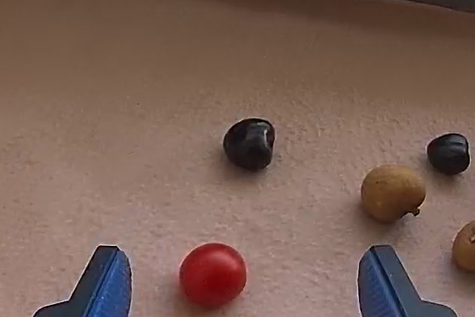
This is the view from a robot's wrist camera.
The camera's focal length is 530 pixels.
Operator: Could you check which is nearer to the camera, the red cherry tomato at (214, 269) or the peach cloth?
Robot: the red cherry tomato
Operator: the red cherry tomato at (214, 269), width
Robot: ~2.5 centimeters
Operator: How far is the peach cloth at (12, 109) from the red cherry tomato at (214, 269)?
Robot: ~13.6 centimeters
